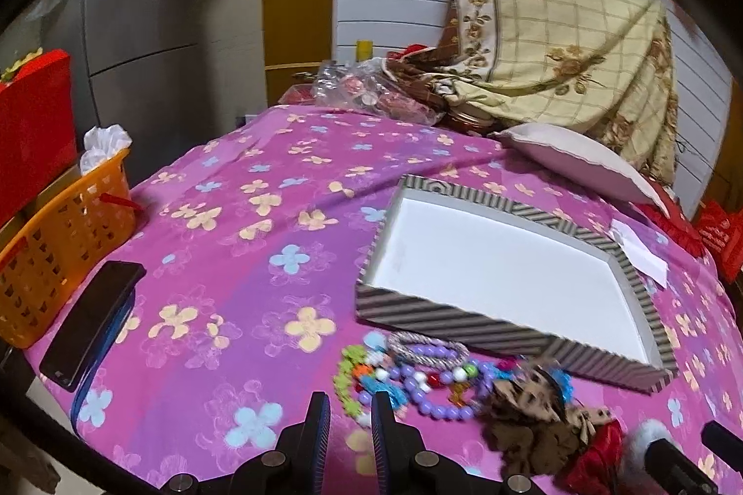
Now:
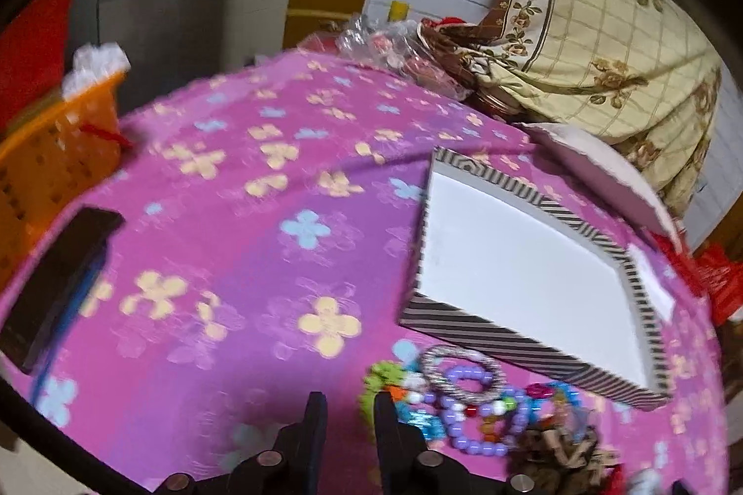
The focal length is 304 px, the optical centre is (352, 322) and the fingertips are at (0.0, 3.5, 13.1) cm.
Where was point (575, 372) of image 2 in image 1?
[554, 347]
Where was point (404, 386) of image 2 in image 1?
[369, 364]
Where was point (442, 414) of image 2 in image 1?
[405, 384]
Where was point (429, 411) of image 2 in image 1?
[396, 385]
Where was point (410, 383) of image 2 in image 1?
[374, 361]
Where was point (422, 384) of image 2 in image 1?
[385, 361]
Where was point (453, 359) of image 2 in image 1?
[419, 343]
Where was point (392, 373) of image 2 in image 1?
[356, 353]
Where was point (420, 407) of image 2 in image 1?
[388, 382]
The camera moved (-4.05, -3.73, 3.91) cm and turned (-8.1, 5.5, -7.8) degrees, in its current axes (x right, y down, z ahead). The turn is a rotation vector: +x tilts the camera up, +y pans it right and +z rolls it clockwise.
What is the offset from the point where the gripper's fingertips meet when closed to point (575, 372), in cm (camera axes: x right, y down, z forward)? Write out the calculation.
Same point in image 1: (554, 347)
Lens distortion: too large to triangulate
Estimated depth ≈ 18.5 cm
Right of the camera ≈ 17.2 cm
Down from the camera ≈ 3.8 cm
From the fingertips = (right, down, depth) - fingertips = (17.2, 3.8, 18.5) - (0.0, 3.5, 13.1) = (17.2, 0.3, 5.4) cm
If I closed now, would that point be between the fingertips? no
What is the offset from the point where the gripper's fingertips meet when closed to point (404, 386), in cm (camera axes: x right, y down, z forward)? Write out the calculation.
Same point in image 1: (369, 364)
Lens distortion: small
Corrected for the turn = (369, 364) rotated by (8.1, -5.5, 7.8) degrees = (337, 321)
Parallax in x = 337 - 404 = -67 px
Pixels from centre = 337 - 352 = -15 px
Depth = (focal length * move right - pixels from centre * move ahead) / parallax = (304 * (-4.05) - (-15) * 3.91) / (-67) = (-1231.2 - (-58.65)) / (-67) = -1172.55 / (-67) = 17.5 cm
Right of the camera ≈ 3.1 cm
Down from the camera ≈ 3.8 cm
From the fingertips = (right, down, depth) - fingertips = (3.1, 3.8, 17.5) - (0.0, 3.5, 13.1) = (3.1, 0.3, 4.4) cm
If I closed now, would that point be between the fingertips? no
